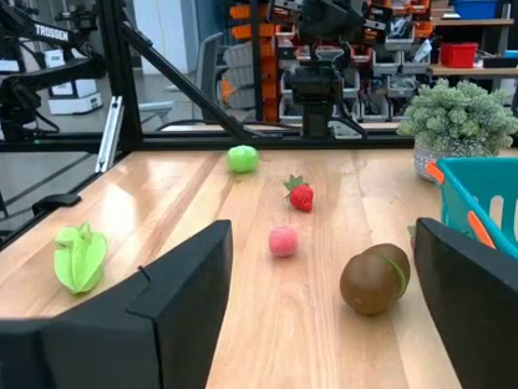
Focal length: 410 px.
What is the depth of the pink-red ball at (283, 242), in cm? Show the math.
Physical size ≈ 3.1 cm
Edges: (283, 226), (283, 257)
Size in the image = 257 − 226 = 31 px
Distance = focal length × physical size ÷ size in the image = 410 × 3.1 ÷ 31 = 41.0 cm
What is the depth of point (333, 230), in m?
0.460
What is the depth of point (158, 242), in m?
0.451
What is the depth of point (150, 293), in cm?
6.5
